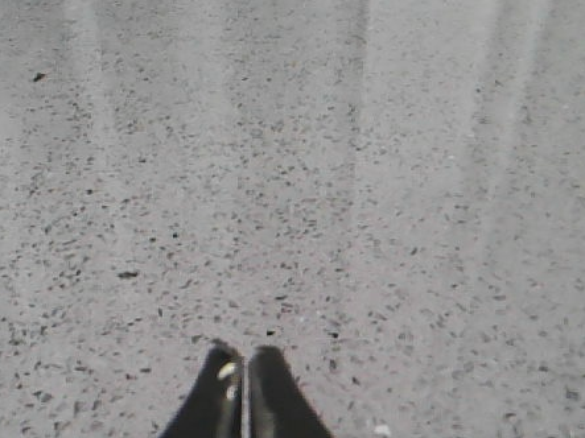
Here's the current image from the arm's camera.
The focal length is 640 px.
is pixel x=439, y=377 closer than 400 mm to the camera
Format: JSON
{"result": true}
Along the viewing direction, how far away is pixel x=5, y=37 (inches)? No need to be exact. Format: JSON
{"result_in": 13}
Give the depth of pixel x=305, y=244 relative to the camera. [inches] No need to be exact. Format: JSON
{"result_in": 8}
